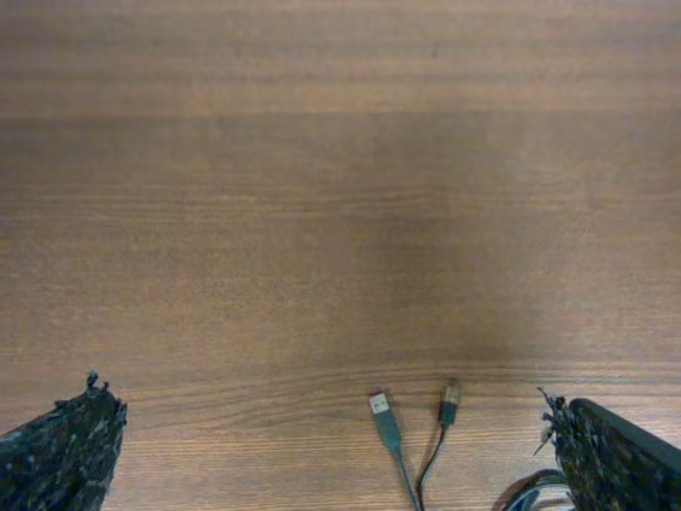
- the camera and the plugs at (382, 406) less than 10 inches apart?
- No.
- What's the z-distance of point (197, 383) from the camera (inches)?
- 14.2 inches.
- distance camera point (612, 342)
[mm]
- 380 millimetres.
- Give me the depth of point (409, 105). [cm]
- 43.7 centimetres.
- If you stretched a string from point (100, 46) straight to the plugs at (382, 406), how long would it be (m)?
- 0.423 metres.
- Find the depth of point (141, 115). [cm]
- 42.5 centimetres.
